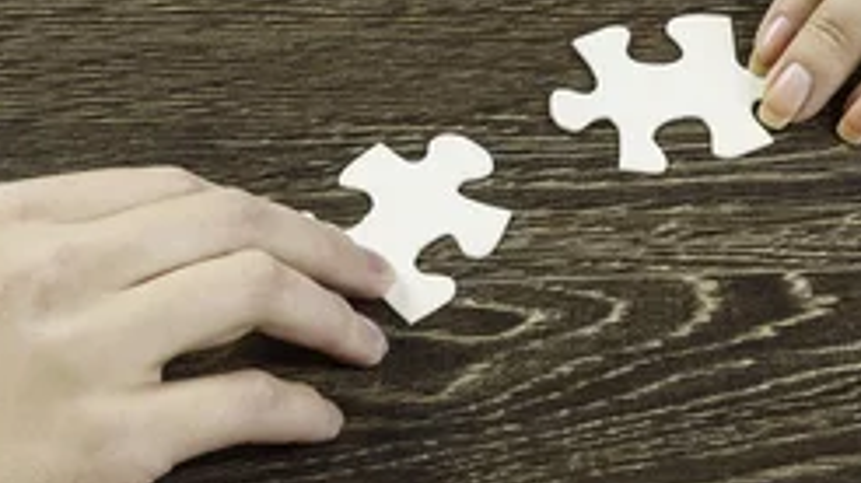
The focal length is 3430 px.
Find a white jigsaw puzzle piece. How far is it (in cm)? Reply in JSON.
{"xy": [666, 92], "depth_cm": 87.3}
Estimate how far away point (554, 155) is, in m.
0.865
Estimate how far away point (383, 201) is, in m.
0.855
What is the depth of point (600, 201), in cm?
85.8
